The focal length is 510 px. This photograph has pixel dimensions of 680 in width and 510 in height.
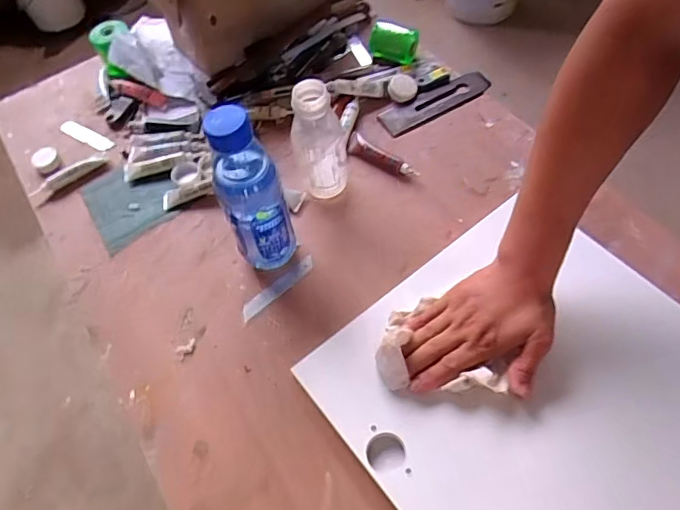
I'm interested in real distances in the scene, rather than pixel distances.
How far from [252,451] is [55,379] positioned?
1055mm

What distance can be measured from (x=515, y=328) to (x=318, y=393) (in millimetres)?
191

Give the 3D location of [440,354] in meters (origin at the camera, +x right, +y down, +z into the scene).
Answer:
(0.092, 0.091, 0.471)

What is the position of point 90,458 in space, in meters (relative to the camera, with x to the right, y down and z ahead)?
(-0.594, 0.484, 1.214)

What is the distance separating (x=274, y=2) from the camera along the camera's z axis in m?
0.762

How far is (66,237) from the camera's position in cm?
63.0

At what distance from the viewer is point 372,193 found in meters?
0.633

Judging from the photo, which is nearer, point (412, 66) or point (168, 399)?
point (168, 399)

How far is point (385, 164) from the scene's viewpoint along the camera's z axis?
2.120ft

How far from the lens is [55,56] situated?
227.7cm

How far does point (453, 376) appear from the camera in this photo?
1.519 feet

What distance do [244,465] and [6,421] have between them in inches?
40.70

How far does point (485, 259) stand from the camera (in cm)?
53.8

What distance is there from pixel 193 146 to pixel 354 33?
1.124 feet

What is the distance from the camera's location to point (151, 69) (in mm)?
762

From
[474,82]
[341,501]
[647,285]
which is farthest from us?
[474,82]

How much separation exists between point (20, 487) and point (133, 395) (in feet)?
2.977

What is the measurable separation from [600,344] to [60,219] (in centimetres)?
63.7

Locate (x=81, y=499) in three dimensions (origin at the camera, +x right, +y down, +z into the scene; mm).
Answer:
(-590, 558, 1163)

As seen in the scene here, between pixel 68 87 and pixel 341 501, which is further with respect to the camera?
pixel 68 87

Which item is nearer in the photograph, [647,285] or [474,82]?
[647,285]

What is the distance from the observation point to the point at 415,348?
19.04 inches

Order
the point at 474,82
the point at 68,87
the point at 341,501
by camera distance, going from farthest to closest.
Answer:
1. the point at 68,87
2. the point at 474,82
3. the point at 341,501
